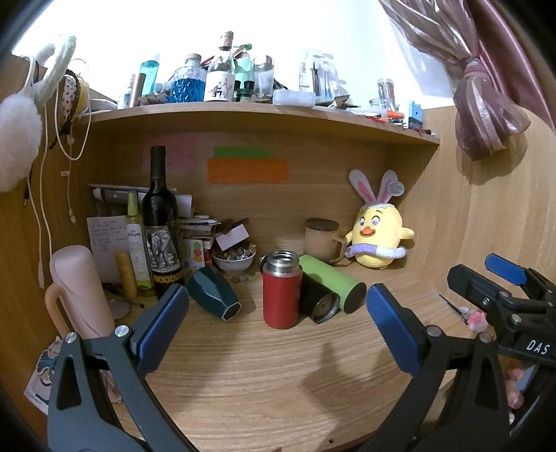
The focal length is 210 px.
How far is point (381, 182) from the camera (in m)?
0.62
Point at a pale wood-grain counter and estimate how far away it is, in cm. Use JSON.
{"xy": [278, 376], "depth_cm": 23.5}
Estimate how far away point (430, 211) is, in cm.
43.9
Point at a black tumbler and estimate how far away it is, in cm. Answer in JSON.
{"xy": [315, 299], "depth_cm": 33.2}
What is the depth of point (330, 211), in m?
0.61
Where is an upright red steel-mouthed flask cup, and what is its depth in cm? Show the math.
Pixel: (280, 289)
Edges: (262, 290), (300, 288)
Apparent span = sqrt((300 - 262)**2 + (290 - 288)**2) = 38 px
Actual span ~ 5.9 cm
Depth = focal length * actual span / apparent span = 210 * 5.9 / 38 = 32.6 cm
